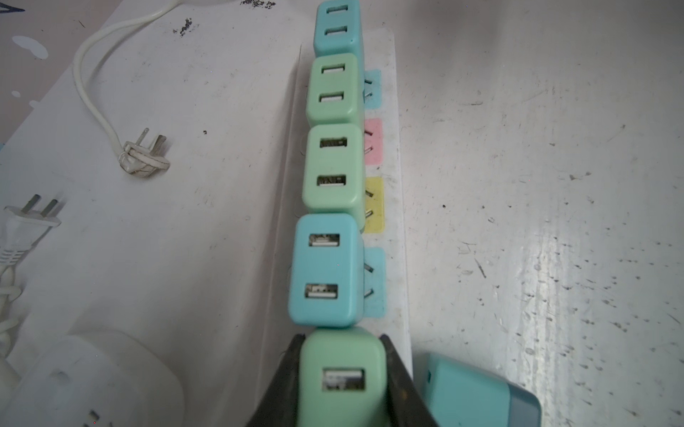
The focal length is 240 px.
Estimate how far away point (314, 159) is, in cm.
10.6
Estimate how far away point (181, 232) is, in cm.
19.5
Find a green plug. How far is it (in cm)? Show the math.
Location: (342, 381)
Endpoints: (299, 377), (386, 377)
Size in the image = 386 - 299 = 87 px
Real size ≈ 2.5 cm
Distance = focal length × real size / size in the image = 240 × 2.5 / 87 = 6.9 cm
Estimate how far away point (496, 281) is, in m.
0.147
